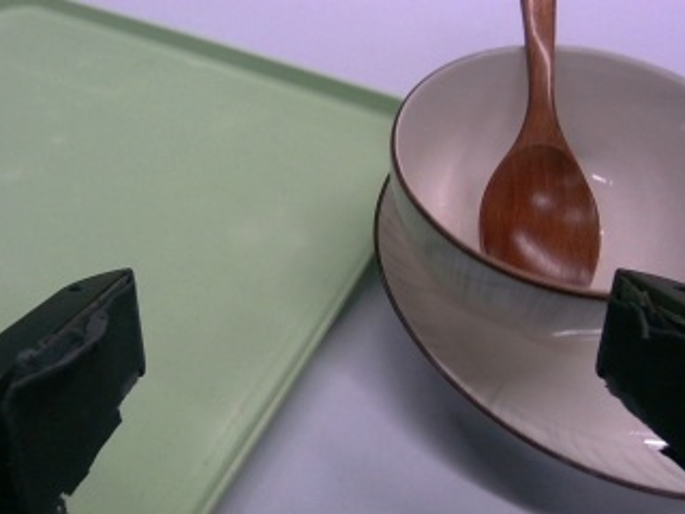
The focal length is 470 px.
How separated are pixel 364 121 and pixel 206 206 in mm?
104

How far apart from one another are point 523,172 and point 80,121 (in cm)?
25.3

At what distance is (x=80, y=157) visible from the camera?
0.846 feet

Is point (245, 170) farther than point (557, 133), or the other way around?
point (245, 170)

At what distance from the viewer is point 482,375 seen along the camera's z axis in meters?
0.175

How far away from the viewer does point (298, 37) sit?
32.9cm

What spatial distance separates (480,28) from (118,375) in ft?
1.119

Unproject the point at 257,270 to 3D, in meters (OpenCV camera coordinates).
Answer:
(-0.039, 0.006, 0.211)

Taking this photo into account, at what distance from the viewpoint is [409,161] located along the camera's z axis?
170 mm

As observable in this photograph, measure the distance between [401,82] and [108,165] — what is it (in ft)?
0.601

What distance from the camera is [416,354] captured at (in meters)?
0.190

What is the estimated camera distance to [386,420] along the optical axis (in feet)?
0.573

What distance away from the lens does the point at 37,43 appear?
329mm

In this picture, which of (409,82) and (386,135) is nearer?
(386,135)

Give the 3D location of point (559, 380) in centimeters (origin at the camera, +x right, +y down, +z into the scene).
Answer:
(8.0, 4.6, 17.4)

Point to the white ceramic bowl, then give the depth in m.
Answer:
(628,180), 0.188 m

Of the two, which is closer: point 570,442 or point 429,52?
point 570,442

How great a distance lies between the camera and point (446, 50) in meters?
0.317
